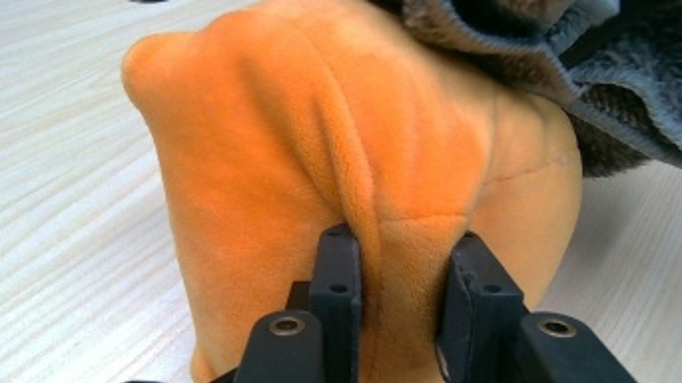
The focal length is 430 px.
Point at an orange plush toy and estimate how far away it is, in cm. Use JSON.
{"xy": [336, 150], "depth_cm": 8.9}
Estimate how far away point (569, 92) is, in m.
0.11
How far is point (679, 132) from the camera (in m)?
0.12
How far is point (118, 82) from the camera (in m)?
0.25
